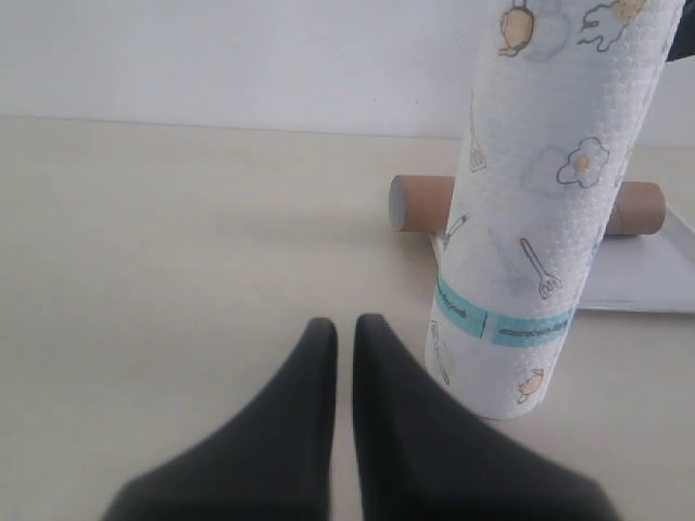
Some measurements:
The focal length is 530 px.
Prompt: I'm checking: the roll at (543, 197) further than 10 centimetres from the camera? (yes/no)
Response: yes

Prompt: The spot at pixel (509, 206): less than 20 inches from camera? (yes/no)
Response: yes

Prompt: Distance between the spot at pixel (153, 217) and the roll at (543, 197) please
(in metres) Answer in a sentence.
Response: Taking depth into account, the spot at pixel (153, 217) and the roll at (543, 197) are 0.355 metres apart.

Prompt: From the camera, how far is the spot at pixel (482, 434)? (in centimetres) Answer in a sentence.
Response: Relative to the camera, the spot at pixel (482, 434) sits at a depth of 7.0 centimetres.

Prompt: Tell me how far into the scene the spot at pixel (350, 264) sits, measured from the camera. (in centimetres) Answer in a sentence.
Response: The estimated depth of the spot at pixel (350, 264) from the camera is 44.7 centimetres.

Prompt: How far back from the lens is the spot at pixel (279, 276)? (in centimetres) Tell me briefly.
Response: The spot at pixel (279, 276) sits 42.6 centimetres from the camera.

